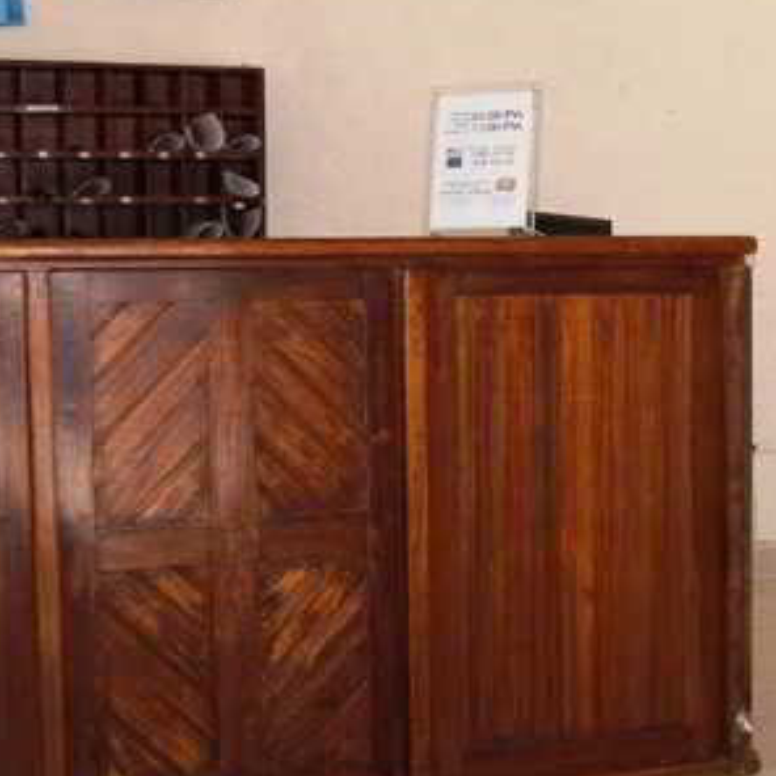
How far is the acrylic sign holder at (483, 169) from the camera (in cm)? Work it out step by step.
Endpoints: (482, 88), (482, 233)
Physical size: about 29.5 cm
Apparent size = 233 - 88 = 145 px
Focal length: about 1740 px
Distance from the camera = focal length * physical size / apparent size = 1740 * 29.5 / 145 = 354.0 cm
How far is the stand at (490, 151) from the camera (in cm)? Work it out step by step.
Endpoints: (482, 88), (482, 233)
Physical size: about 29.5 cm
Apparent size = 233 - 88 = 145 px
Distance from the camera = focal length * physical size / apparent size = 1740 * 29.5 / 145 = 354.0 cm
